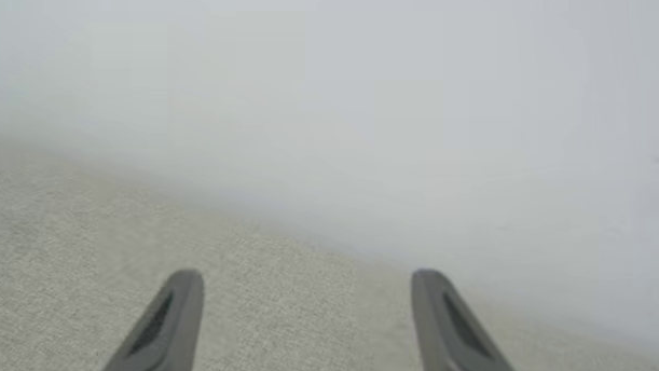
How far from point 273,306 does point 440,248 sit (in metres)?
0.27

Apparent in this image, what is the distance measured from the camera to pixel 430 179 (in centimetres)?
54.2

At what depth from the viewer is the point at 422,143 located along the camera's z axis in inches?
20.82

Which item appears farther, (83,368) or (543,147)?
(543,147)

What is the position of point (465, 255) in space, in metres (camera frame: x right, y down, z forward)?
(0.146, 0.075, 0.568)

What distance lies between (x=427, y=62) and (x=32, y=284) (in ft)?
1.22

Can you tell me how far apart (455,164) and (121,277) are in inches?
12.91

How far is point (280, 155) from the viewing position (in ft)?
1.92

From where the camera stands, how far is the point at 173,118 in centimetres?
61.1

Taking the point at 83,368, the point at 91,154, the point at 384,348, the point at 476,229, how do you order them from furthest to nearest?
the point at 91,154
the point at 476,229
the point at 384,348
the point at 83,368

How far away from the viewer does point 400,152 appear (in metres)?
0.54

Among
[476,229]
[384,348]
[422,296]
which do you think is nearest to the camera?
[422,296]

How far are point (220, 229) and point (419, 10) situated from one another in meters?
0.25

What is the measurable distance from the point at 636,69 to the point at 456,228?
0.691 feet

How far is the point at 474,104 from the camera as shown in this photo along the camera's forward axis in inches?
19.56

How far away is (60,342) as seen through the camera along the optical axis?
302 mm

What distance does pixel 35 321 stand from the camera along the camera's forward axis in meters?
0.31

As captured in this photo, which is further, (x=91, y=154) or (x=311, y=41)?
(x=91, y=154)

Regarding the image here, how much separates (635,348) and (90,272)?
0.54 metres

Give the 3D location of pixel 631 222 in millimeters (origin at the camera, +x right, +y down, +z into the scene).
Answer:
(278, 35, 493)

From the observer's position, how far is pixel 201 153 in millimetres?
620

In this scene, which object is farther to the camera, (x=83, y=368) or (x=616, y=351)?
(x=616, y=351)

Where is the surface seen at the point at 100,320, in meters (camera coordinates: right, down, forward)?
(-0.147, 0.086, 0.322)
